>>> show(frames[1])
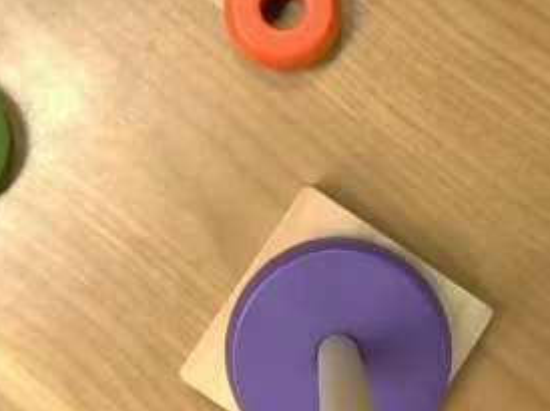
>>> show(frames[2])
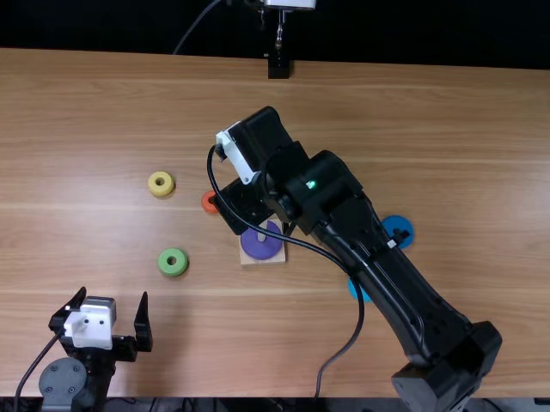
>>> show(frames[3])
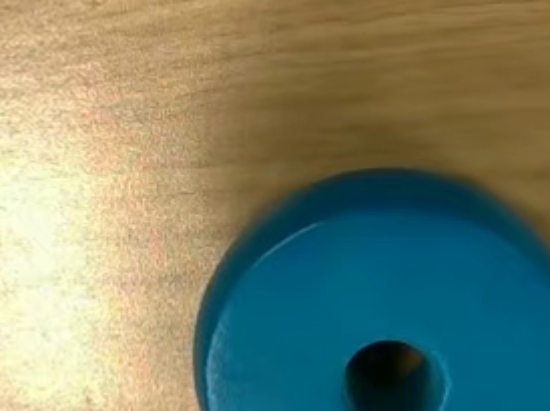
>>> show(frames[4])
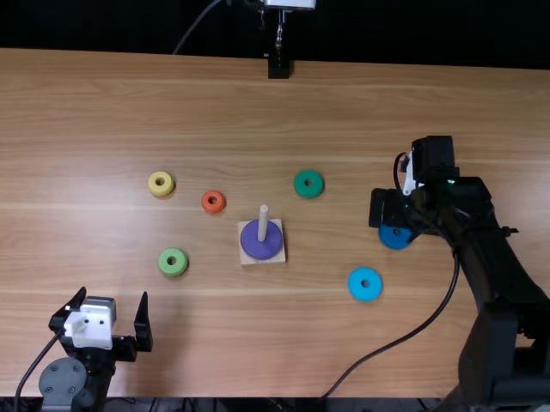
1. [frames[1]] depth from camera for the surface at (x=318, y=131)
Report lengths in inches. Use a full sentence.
The picture puts the surface at (x=318, y=131) at a depth of 11.9 inches.
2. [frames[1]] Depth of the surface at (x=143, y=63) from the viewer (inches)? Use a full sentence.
Measured from the camera, the surface at (x=143, y=63) is 11.9 inches away.
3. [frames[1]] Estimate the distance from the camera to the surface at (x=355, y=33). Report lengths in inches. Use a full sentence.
By my estimate, the surface at (x=355, y=33) is 11.7 inches from the camera.
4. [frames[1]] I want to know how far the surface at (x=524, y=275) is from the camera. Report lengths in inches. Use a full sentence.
Relative to the camera, the surface at (x=524, y=275) sits at a depth of 11.8 inches.
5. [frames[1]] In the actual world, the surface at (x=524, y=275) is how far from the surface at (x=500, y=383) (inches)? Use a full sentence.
A straight line from the surface at (x=524, y=275) to the surface at (x=500, y=383) would be 1.7 inches long.
